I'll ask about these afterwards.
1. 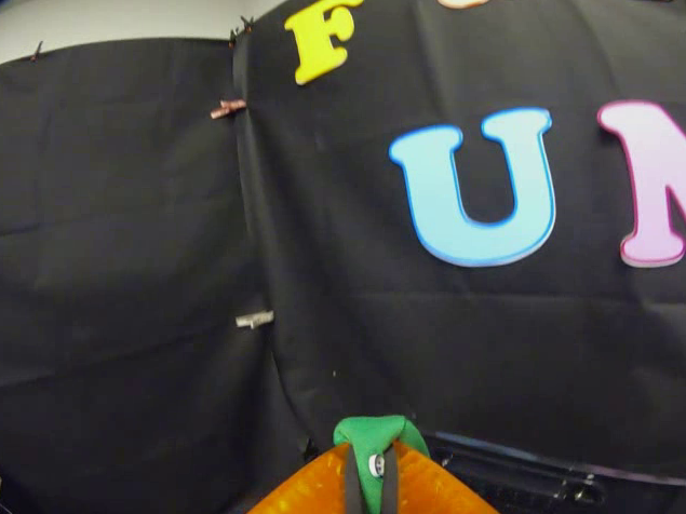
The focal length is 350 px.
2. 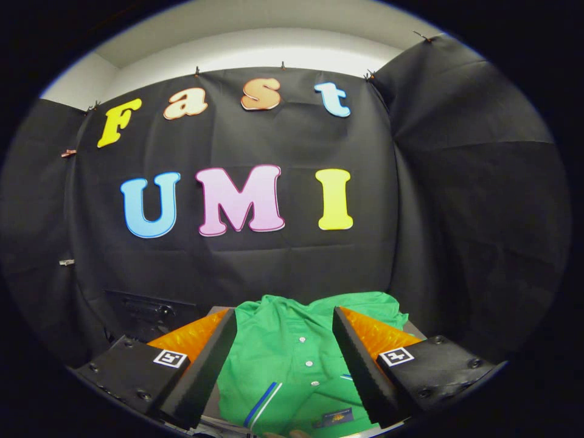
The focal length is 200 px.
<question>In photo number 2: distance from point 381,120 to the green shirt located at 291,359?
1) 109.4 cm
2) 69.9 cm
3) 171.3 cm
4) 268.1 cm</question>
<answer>1) 109.4 cm</answer>
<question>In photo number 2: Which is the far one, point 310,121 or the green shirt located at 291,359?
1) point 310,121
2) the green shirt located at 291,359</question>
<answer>1) point 310,121</answer>
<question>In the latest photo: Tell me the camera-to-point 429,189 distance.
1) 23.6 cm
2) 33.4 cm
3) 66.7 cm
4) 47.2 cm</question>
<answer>3) 66.7 cm</answer>
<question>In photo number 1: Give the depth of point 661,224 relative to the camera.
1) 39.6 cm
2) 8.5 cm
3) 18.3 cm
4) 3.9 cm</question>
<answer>1) 39.6 cm</answer>
